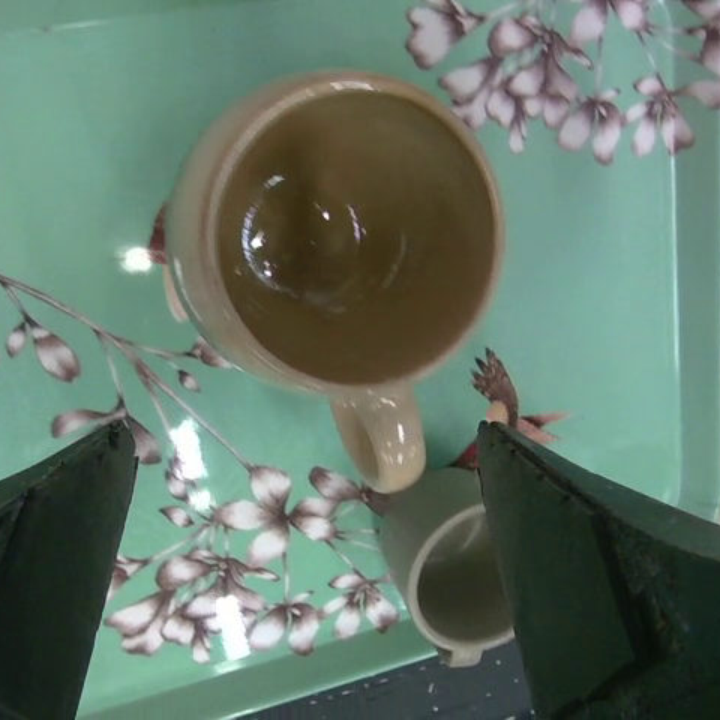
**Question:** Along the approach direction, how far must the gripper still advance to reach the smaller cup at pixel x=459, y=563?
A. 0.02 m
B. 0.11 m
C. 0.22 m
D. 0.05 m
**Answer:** A. 0.02 m

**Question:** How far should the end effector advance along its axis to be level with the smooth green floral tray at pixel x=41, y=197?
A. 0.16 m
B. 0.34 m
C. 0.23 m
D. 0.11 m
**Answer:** D. 0.11 m

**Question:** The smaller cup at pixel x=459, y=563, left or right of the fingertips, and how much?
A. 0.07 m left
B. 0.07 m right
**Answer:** B. 0.07 m right

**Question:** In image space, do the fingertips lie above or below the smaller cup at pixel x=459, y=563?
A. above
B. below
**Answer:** A. above

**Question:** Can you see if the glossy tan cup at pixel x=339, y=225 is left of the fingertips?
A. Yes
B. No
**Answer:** B. No

